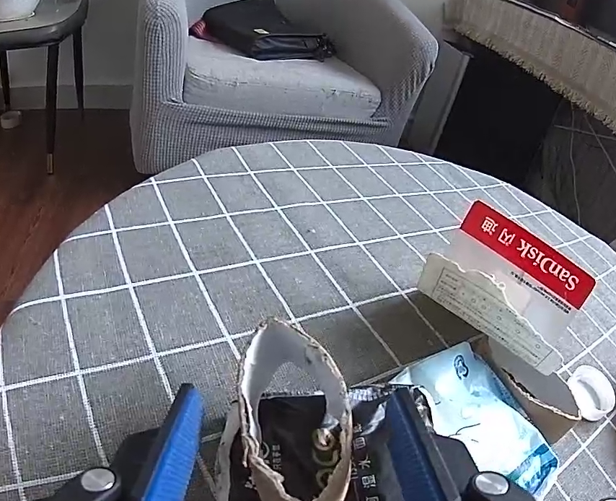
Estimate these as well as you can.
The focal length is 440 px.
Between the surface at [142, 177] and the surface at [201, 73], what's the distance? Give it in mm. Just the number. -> 411
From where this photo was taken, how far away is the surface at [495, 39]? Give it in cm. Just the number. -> 124.0
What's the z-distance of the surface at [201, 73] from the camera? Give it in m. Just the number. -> 0.887
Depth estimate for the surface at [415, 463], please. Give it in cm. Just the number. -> 8.5
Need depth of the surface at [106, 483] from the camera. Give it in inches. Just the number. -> 2.7
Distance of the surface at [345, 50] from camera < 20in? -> No
